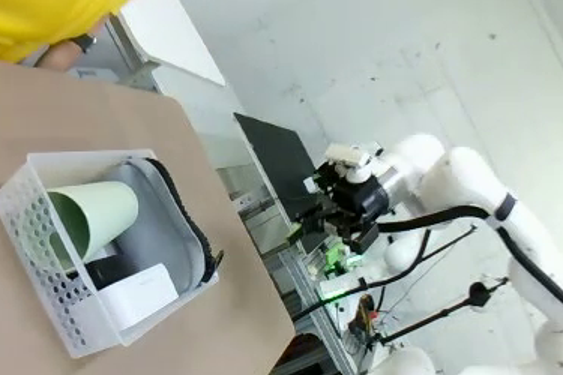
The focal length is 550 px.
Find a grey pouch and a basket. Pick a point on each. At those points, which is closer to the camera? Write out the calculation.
Grey pouch: at (164, 237), depth ≈ 69.9 cm
Basket: at (80, 317), depth ≈ 53.0 cm
Depths: 53.0 < 69.9
Closer to the camera: basket
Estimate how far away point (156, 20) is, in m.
1.37
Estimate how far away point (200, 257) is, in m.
0.69
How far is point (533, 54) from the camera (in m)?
2.35
